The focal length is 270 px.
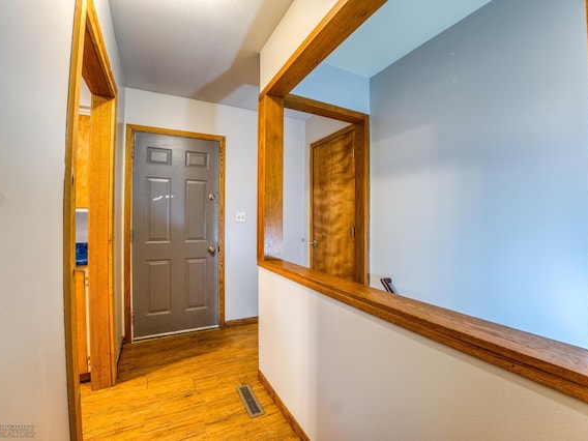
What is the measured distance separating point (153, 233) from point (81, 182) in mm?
760

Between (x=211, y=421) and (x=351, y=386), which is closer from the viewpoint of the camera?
(x=351, y=386)

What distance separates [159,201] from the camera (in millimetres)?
2751

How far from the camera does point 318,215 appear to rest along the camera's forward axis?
314 centimetres

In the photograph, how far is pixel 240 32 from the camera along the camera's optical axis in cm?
183

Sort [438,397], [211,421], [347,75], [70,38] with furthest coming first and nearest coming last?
[347,75]
[211,421]
[70,38]
[438,397]

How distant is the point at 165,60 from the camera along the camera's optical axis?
217 centimetres

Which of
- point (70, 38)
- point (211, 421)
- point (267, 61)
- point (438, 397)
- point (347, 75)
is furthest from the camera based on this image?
point (347, 75)

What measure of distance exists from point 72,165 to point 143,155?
1869 mm

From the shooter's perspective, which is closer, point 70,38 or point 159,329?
point 70,38

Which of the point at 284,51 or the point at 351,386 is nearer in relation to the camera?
the point at 351,386

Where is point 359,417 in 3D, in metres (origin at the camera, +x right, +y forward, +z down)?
(0.26, 1.03, 0.77)

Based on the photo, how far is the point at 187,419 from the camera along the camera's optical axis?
161 centimetres

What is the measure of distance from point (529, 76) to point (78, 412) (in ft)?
8.54

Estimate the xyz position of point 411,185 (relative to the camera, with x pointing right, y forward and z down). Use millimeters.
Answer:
(910, 2018, -268)

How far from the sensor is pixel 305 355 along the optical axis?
4.58 ft

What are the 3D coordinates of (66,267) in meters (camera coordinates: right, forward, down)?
(-0.78, 0.96, 0.16)

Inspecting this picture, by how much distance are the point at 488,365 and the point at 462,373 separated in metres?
0.08

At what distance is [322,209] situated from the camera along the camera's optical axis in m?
3.06

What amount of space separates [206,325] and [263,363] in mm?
1229

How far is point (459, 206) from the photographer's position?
5.54 feet

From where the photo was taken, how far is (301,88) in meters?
2.13

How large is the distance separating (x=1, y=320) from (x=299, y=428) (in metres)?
1.40
